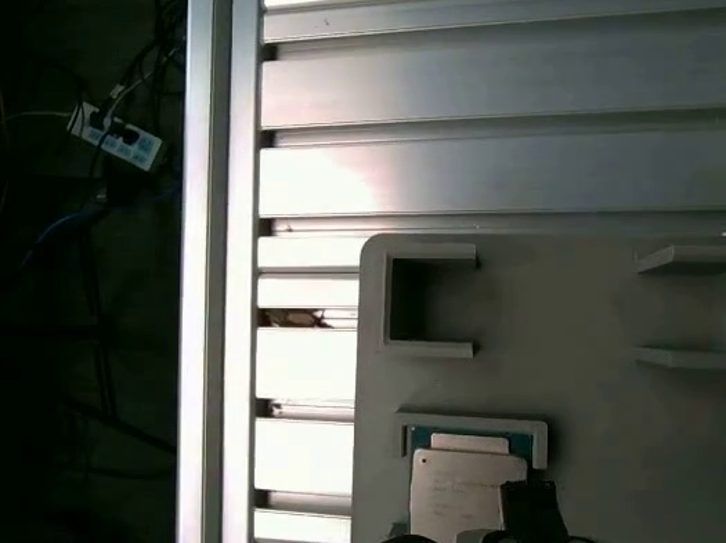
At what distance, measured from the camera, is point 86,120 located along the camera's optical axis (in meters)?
1.142

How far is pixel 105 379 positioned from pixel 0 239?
0.396 metres

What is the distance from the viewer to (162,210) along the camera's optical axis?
3.552 feet

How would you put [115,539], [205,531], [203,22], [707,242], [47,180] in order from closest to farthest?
[707,242]
[205,531]
[203,22]
[115,539]
[47,180]

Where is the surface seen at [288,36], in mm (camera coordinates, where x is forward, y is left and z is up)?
(248, 33, 104)

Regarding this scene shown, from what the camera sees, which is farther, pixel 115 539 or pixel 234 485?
pixel 115 539

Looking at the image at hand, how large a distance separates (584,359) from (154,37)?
1151 mm

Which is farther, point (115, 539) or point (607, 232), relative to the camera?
point (115, 539)

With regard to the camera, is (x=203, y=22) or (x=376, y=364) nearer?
(x=376, y=364)

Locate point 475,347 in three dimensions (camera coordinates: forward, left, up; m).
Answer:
(0.211, -0.044, -0.030)

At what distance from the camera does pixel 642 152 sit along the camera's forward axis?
0.208 metres

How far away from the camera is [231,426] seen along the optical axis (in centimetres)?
23.9

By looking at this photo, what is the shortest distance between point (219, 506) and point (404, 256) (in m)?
0.145

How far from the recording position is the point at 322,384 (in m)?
0.232

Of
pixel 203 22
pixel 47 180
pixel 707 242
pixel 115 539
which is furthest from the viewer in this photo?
pixel 47 180

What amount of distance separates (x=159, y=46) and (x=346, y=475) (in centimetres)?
110.2

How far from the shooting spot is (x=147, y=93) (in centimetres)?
110.5

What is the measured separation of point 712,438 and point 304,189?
0.605 feet

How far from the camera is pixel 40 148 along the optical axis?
116.8cm

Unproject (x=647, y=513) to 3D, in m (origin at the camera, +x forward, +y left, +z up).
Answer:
(0.190, -0.103, -0.087)

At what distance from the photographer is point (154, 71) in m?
1.106

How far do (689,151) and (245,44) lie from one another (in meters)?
0.189

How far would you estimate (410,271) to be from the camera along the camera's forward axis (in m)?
0.211
